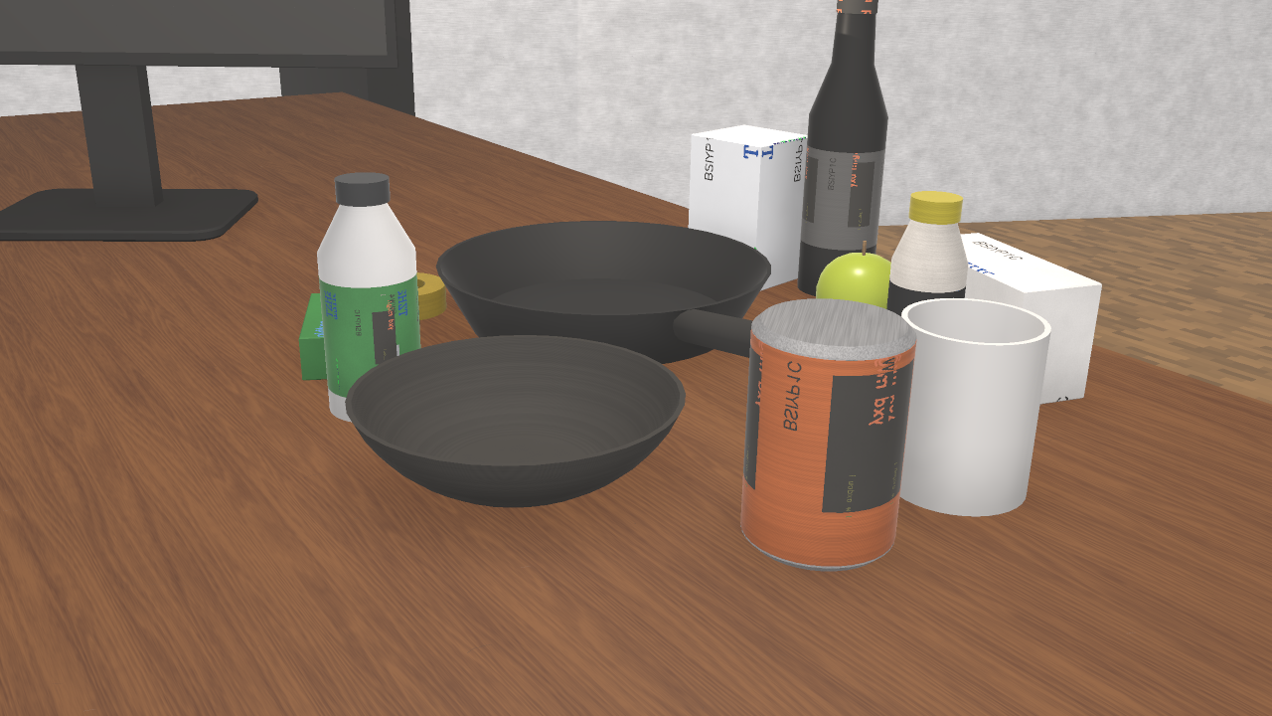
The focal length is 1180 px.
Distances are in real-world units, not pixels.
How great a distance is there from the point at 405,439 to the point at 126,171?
63.6cm

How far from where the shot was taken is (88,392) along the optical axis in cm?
72.3

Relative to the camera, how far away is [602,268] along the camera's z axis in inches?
37.44

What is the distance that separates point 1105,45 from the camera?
3.903 metres

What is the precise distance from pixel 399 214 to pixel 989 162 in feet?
10.484

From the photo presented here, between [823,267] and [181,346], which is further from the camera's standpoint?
[823,267]

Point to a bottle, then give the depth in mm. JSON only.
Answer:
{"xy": [844, 149], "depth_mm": 881}

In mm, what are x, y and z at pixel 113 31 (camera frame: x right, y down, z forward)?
(-468, -293, 1056)

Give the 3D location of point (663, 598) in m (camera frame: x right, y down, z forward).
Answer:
(0.012, 0.105, 0.517)

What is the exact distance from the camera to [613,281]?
0.942 m

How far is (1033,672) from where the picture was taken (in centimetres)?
47.1

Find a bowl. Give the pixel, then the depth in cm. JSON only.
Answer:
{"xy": [516, 416], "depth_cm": 67.8}

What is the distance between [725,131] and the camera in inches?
37.27

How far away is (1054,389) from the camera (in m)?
0.729

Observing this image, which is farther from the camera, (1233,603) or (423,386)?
(423,386)

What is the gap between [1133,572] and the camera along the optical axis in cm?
54.4

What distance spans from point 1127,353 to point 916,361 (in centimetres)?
249.1

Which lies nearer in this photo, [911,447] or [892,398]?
[892,398]

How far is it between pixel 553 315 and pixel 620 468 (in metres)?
0.197
